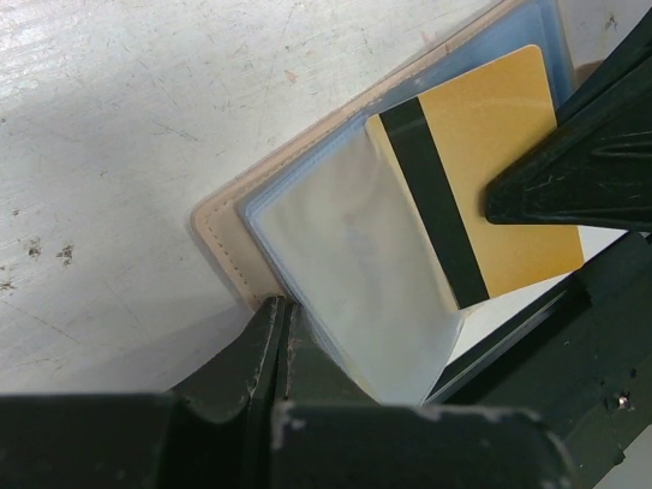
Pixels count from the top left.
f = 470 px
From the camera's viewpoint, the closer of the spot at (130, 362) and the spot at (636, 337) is the spot at (130, 362).
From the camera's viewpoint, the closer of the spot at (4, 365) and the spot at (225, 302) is the spot at (4, 365).
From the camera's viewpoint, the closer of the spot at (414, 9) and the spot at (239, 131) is the spot at (239, 131).
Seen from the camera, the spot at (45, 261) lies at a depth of 11.4 cm.
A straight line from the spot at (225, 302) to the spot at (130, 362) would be 3.2 cm long.
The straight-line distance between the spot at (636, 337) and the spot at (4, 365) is 31.7 cm.
